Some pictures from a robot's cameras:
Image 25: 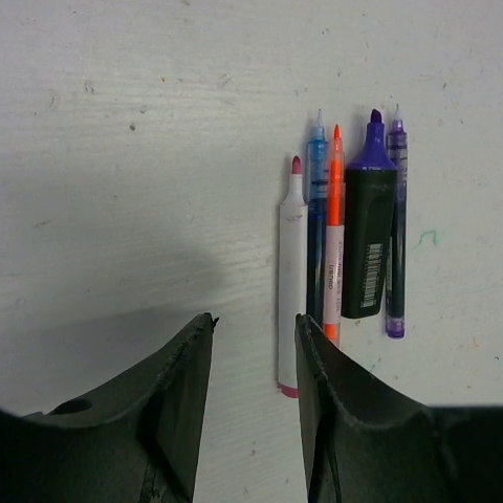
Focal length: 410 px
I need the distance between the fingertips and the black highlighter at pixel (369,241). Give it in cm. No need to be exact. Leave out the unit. 7
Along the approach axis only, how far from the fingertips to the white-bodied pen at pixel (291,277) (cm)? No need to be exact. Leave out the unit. 3
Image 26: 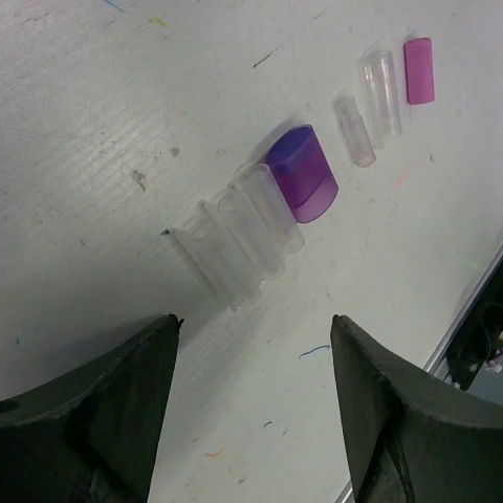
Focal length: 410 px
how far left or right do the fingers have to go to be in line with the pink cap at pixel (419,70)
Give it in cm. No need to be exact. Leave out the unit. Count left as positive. -8
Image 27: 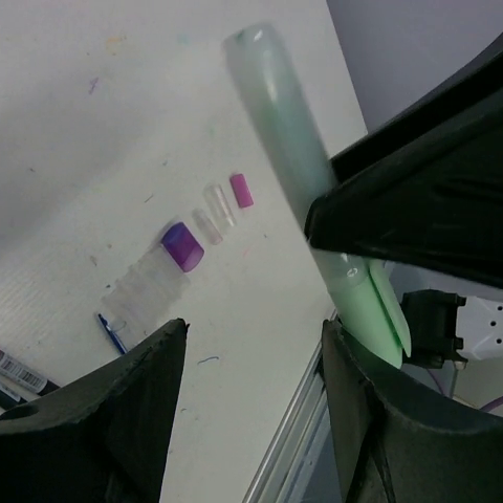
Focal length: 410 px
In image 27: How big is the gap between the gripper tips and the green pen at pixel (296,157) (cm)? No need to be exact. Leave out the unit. 6
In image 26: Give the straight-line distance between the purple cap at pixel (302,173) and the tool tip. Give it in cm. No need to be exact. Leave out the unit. 6
